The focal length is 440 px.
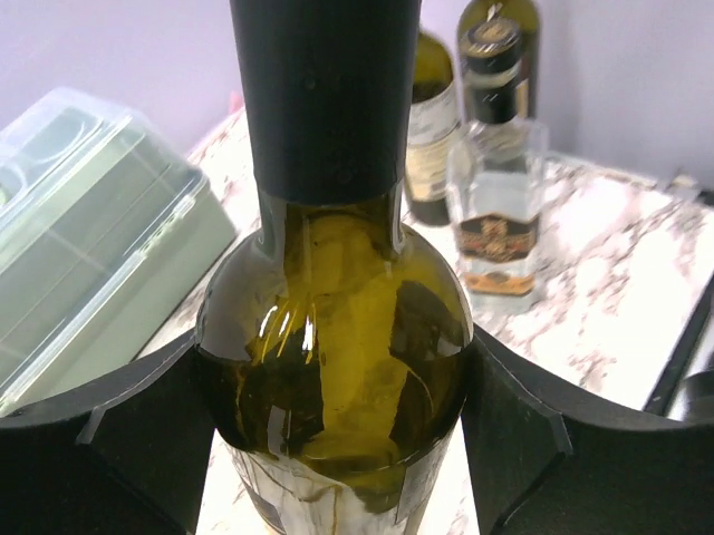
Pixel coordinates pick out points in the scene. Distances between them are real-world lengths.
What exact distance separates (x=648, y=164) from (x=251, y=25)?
57.6 centimetres

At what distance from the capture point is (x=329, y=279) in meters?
0.08

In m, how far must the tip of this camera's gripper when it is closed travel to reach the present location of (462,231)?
0.21

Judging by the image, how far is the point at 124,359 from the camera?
0.53m

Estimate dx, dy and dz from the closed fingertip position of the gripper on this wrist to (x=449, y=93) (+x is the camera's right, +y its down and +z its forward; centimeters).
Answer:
(8.4, -17.5, 22.9)

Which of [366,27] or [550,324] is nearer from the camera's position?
[366,27]

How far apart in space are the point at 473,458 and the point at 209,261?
0.52 metres

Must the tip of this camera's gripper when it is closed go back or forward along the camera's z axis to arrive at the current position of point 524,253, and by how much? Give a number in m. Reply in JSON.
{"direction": "forward", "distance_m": 0.192}

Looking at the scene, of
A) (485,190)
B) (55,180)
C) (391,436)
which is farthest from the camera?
(55,180)

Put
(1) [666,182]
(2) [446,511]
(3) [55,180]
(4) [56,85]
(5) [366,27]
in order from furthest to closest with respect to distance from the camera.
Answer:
(4) [56,85], (1) [666,182], (3) [55,180], (2) [446,511], (5) [366,27]

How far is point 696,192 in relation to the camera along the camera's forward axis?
466 mm

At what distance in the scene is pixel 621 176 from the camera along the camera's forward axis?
495 mm

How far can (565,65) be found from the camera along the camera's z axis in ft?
1.56

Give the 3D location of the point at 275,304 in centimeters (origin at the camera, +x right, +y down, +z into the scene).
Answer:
(-1.7, 0.6, 8.7)

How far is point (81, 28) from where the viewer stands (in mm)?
566

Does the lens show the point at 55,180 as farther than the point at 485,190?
Yes

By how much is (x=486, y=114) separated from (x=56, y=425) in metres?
0.26

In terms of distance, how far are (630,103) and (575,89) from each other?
60 mm

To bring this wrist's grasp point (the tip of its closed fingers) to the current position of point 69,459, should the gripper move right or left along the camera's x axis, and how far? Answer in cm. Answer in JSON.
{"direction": "left", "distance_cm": 3.7}

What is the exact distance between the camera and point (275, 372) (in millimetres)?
87

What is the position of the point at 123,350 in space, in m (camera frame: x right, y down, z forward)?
(-0.283, 0.092, 0.517)

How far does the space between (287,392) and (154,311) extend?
0.50m

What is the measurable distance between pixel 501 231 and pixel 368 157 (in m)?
0.27

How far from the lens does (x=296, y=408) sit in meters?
0.09

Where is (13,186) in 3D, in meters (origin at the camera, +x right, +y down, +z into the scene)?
(-0.342, -0.085, 0.426)

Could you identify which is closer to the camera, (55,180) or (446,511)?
(446,511)

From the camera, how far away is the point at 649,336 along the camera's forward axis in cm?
39.0
